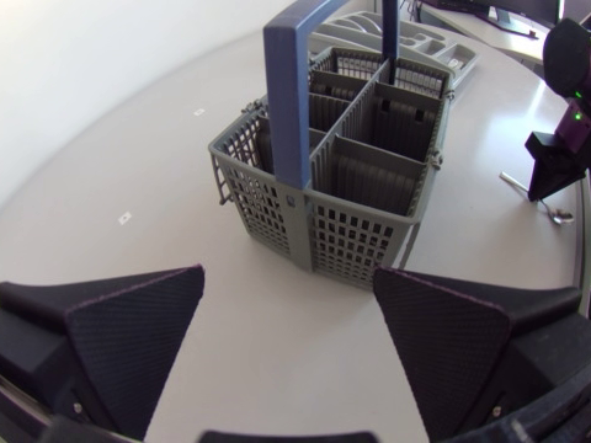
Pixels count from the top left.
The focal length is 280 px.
Measured from the camera, the surface at (365, 286) is 23.2 cm away.
Between the surface at (331, 58) and the surface at (321, 390), the one more in the foreground is the surface at (321, 390).
Depth-wise, of the surface at (357, 135) and the surface at (340, 219), the nearer is the surface at (340, 219).
In this image, the depth of the surface at (84, 155) is roughly 42.3 cm.
The range from the camera to the surface at (337, 361) is 20.6 cm.
Straight-line distance, the surface at (340, 219) to the surface at (331, 58): 22.0 cm.
